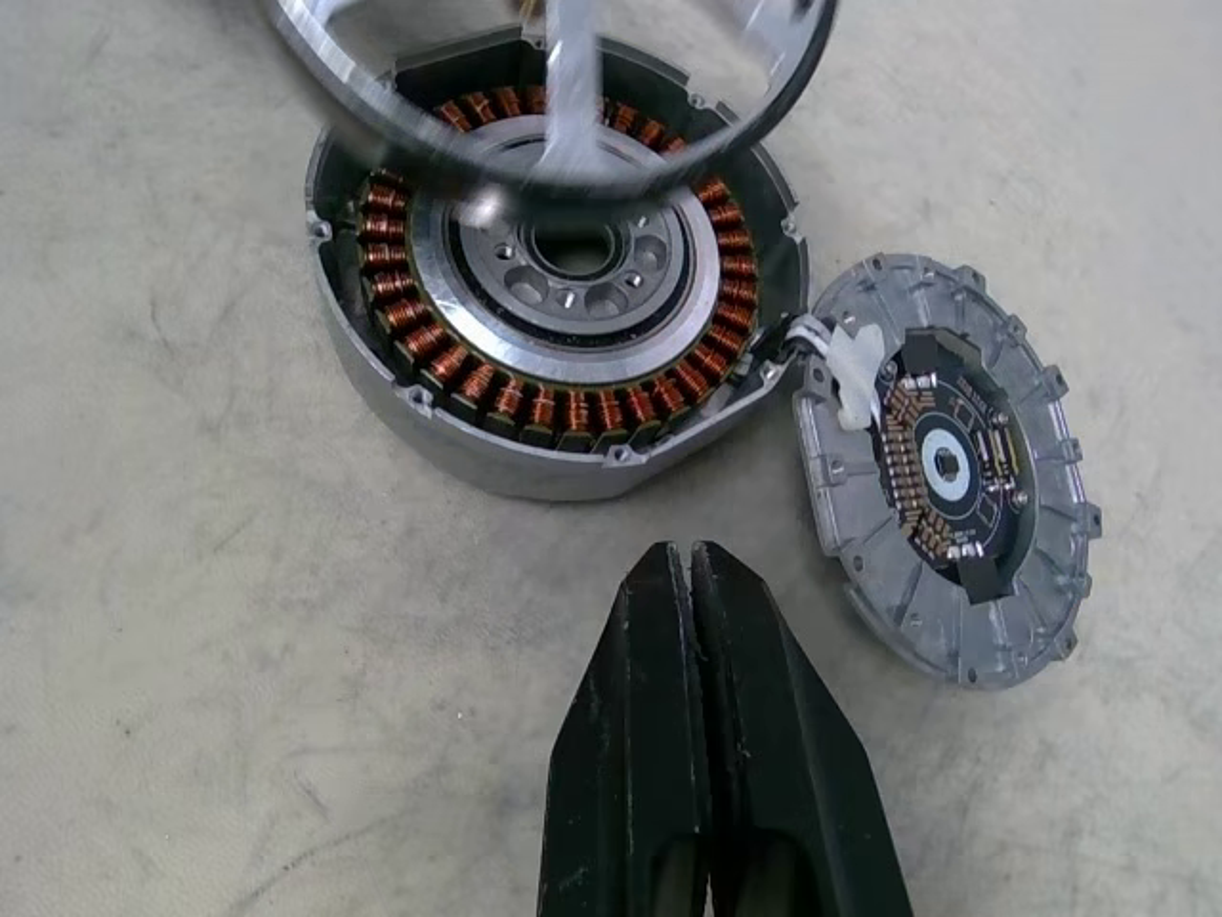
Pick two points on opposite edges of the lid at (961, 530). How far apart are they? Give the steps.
Actual size ≈ 6.9 cm
Opposite edges: (887, 254), (1003, 686)
Apparent size = √((1003 - 887)² + (686 - 254)²) = 447 px
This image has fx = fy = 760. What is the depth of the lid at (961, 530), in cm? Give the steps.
Depth = focal length · actual size / apparent size = 760 · 6.9 / 447 = 11.7 cm
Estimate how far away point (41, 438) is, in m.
0.097
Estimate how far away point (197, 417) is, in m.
0.104
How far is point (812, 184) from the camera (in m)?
0.146
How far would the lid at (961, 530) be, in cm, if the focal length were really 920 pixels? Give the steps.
Depth = focal length · actual size / apparent size = 920 · 6.9 / 447 = 14.2 cm
